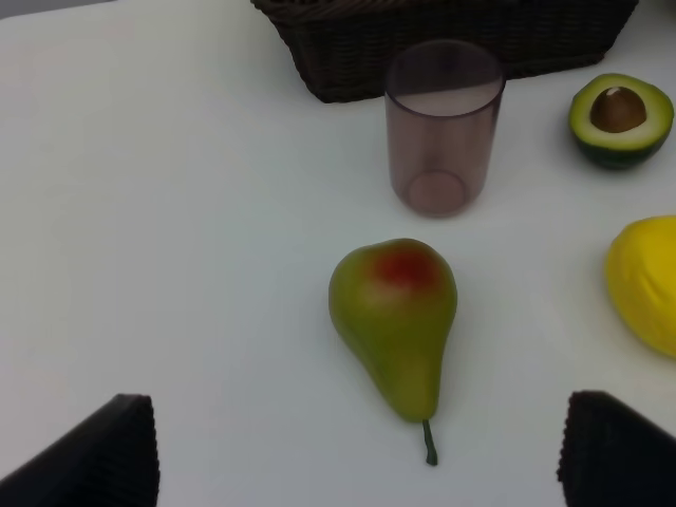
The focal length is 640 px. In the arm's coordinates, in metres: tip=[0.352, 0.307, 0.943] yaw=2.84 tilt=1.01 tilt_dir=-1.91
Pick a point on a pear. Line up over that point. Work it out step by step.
Pear: at (393, 293)
Where the gripper would land: below the picture
Offset right in the picture ≈ 0.034 m
Offset up in the picture ≈ 0.129 m
Picture right, in the arm's axes = (cos(yaw), sin(yaw)) = (cos(2.84), sin(2.84)) = (-0.955, 0.297)
Picture up, in the arm's axes = (-sin(yaw), cos(yaw)) = (-0.297, -0.955)
Move = offset right × picture right + offset up × picture up = 0.034 × (-0.955, 0.297) + 0.129 × (-0.297, -0.955) = (-0.071, -0.113) m
Target = tip + move = (0.352, 0.307) + (-0.071, -0.113) = (0.281, 0.194) m
Distance to move = √((-0.071)² + (-0.113)²) = 0.133 m
Lined up already (within 0.02 m)? 0.133 ≥ 0.02, so no
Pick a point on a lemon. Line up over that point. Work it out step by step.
Lemon: at (641, 254)
Where the gripper would land: below the picture
Offset right in the picture ≈ 0.170 m
Offset up in the picture ≈ 0.154 m
Picture right, in the arm's axes = (cos(yaw), sin(yaw)) = (cos(2.84), sin(2.84)) = (-0.955, 0.297)
Picture up, in the arm's axes = (-sin(yaw), cos(yaw)) = (-0.297, -0.955)
Move = offset right × picture right + offset up × picture up = 0.170 × (-0.955, 0.297) + 0.154 × (-0.297, -0.955) = (-0.208, -0.097) m
Target = tip + move = (0.352, 0.307) + (-0.208, -0.097) = (0.144, 0.210) m
Distance to move = √((-0.208)² + (-0.097)²) = 0.230 m
Lined up already (within 0.02 m)? 0.230 ≥ 0.02, so no
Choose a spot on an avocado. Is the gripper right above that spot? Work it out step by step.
Avocado: at (620, 118)
Where the gripper would land: below the picture
Offset right in the picture ≈ 0.187 m
Offset up in the picture ≈ 0.263 m
Picture right, in the arm's axes = (cos(yaw), sin(yaw)) = (cos(2.84), sin(2.84)) = (-0.955, 0.297)
Picture up, in the arm's axes = (-sin(yaw), cos(yaw)) = (-0.297, -0.955)
Move = offset right × picture right + offset up × picture up = 0.187 × (-0.955, 0.297) + 0.263 × (-0.297, -0.955) = (-0.257, -0.196) m
Target = tip + move = (0.352, 0.307) + (-0.257, -0.196) = (0.095, 0.111) m
Distance to move = √((-0.257)² + (-0.196)²) = 0.323 m
Lined up (within 0.02 m)? 0.323 ≥ 0.02, so no
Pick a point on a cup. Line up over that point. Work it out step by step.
Cup: at (445, 85)
Where the gripper would land: below the picture
Offset right in the picture ≈ 0.069 m
Offset up in the picture ≈ 0.262 m
Picture right, in the arm's axes = (cos(yaw), sin(yaw)) = (cos(2.84), sin(2.84)) = (-0.955, 0.297)
Picture up, in the arm's axes = (-sin(yaw), cos(yaw)) = (-0.297, -0.955)
Move = offset right × picture right + offset up × picture up = 0.069 × (-0.955, 0.297) + 0.262 × (-0.297, -0.955) = (-0.144, -0.230) m
Target = tip + move = (0.352, 0.307) + (-0.144, -0.230) = (0.208, 0.077) m
Distance to move = √((-0.144)² + (-0.230)²) = 0.271 m
Lined up already (within 0.02 m)? 0.271 ≥ 0.02, so no
